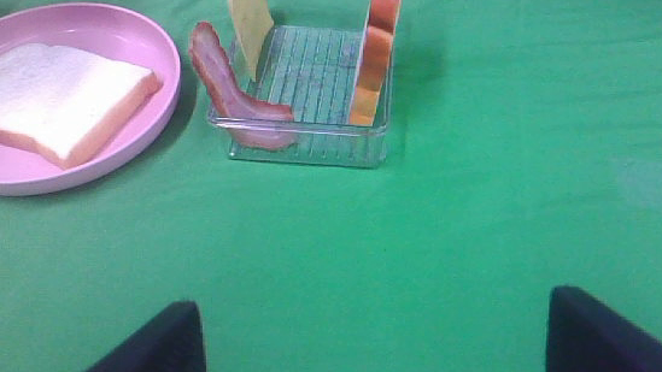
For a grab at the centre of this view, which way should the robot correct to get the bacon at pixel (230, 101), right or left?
left
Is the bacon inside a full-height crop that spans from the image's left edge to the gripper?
yes
